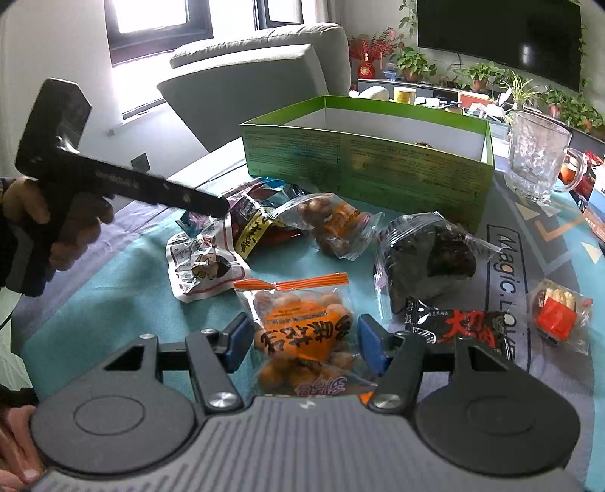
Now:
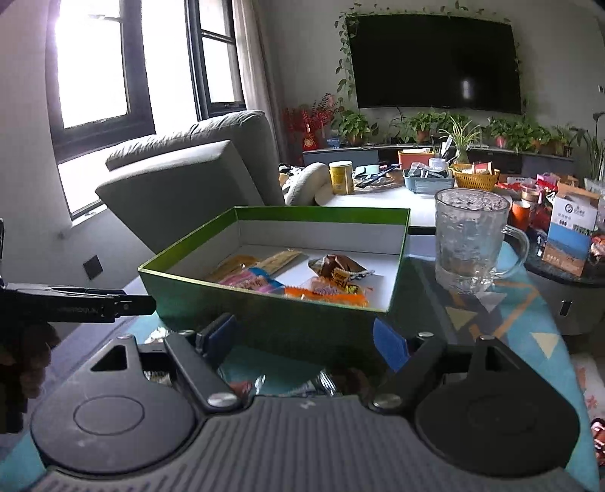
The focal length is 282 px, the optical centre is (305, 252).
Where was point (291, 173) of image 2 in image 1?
[351, 92]
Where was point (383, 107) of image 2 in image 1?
[444, 51]
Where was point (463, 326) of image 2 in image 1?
[530, 219]
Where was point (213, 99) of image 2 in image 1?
[272, 17]
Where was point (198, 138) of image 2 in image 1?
[276, 40]
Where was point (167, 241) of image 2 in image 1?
[225, 138]
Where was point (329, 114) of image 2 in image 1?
[389, 47]
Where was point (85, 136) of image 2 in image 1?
[141, 41]
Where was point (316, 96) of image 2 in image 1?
[377, 28]
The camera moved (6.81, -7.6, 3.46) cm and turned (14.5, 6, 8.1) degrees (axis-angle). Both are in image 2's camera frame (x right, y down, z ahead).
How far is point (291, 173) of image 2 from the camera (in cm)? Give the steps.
In image 1: (351, 92)
Lens distortion: too large to triangulate
Estimated depth ~ 164.9 cm
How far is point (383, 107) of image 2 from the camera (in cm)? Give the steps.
In image 1: (444, 51)
Lens distortion: too large to triangulate
Estimated depth ~ 223.1 cm
